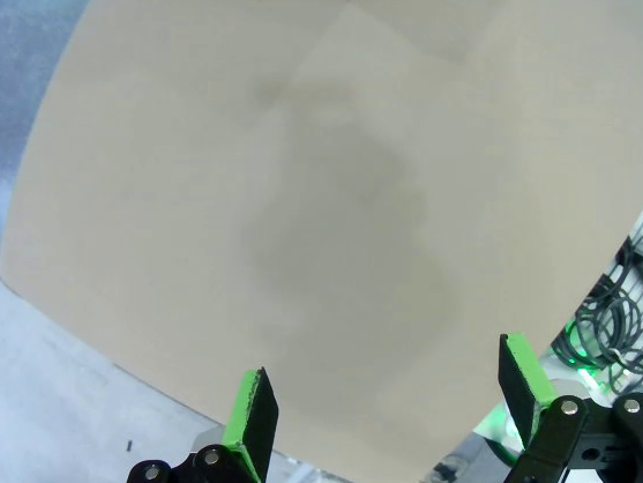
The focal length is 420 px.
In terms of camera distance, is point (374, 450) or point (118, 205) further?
point (374, 450)

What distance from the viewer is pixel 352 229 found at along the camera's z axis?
0.382 m

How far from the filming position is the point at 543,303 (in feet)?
1.312

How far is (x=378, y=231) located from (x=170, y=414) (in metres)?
1.542

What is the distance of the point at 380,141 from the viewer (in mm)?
358

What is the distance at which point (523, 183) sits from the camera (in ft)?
1.194

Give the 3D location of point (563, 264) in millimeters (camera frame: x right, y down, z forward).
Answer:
(252, 22, 386)

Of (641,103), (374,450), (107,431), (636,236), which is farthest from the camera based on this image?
(107,431)

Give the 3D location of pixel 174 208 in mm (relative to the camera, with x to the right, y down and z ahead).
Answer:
(-138, -32, 380)

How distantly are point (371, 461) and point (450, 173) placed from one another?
0.354 m

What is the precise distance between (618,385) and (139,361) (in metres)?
0.684

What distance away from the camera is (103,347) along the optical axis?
1.407ft

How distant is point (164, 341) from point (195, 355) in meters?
0.037

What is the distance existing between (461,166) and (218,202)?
0.223m

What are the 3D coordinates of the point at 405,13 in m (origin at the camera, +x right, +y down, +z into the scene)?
(0.073, -0.198, 0.323)

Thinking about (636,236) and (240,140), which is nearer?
(240,140)

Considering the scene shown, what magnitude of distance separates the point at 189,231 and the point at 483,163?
0.280m

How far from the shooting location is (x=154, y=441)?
5.313 feet

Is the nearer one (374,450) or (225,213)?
(225,213)

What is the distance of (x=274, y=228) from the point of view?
1.259 feet

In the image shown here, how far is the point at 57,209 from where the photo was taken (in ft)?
1.252

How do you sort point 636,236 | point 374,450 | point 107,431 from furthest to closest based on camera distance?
point 107,431 → point 636,236 → point 374,450

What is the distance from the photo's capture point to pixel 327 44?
0.333 metres
